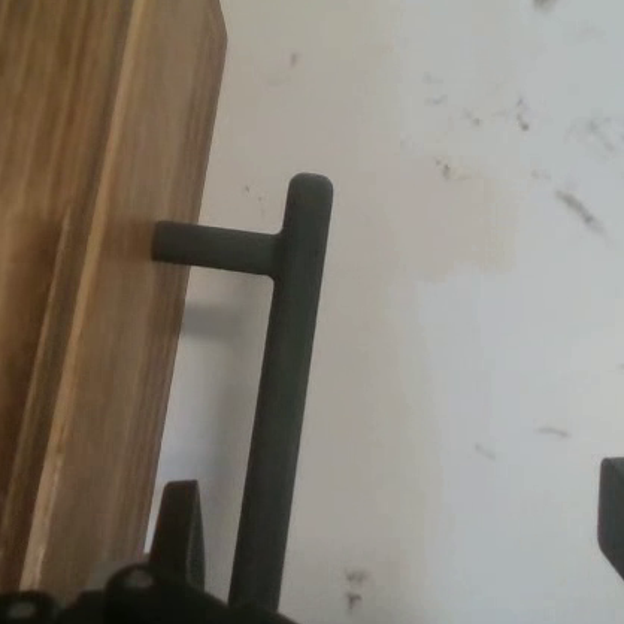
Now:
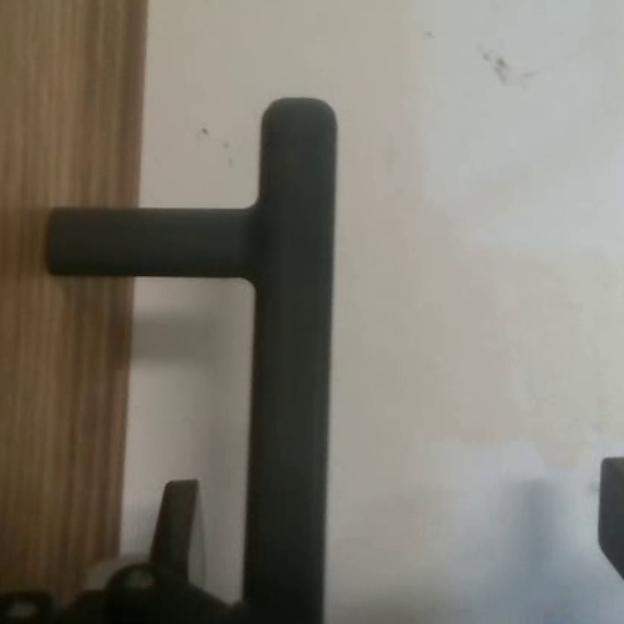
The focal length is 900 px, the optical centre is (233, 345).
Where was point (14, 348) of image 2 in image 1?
[132, 296]
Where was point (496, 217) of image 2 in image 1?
[433, 266]
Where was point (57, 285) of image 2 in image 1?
[153, 268]
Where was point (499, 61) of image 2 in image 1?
[445, 166]
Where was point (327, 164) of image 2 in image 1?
[324, 215]
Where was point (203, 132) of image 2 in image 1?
[247, 188]
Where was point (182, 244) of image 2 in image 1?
[233, 251]
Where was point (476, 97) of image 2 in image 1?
[429, 188]
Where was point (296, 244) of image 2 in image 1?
[301, 258]
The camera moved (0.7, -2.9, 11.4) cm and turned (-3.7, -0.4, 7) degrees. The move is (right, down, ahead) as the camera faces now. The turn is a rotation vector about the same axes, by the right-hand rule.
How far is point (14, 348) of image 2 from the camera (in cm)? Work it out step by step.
Same point in image 1: (132, 296)
Lens distortion: small
With the camera's turn undone = (132, 296) rotated by (3.7, 0.4, -7) degrees = (129, 250)
Parallax in x = 129 - 14 = 115 px
Pixels from centre = 129 - 233 = -104 px
Depth = (focal length * move right - pixels from centre * move ahead) / parallax = (900 * 0.7 - (-104) * 11.4) / 115 = (630 - (-1185.6)) / 115 = 1815.6 / 115 = 15.8 cm
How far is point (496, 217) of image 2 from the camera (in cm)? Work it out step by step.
Same point in image 1: (433, 266)
Lens distortion: small
With the camera's turn undone = (433, 266) rotated by (3.7, 0.4, -7) degrees = (427, 182)
Parallax in x = 427 - 496 = -69 px
Pixels from centre = 427 - 233 = 194 px
Depth = (focal length * move right - pixels from centre * move ahead) / parallax = (900 * 0.7 - 194 * 11.4) / (-69) = (630 - 2211.6) / (-69) = -1581.6 / (-69) = 22.9 cm
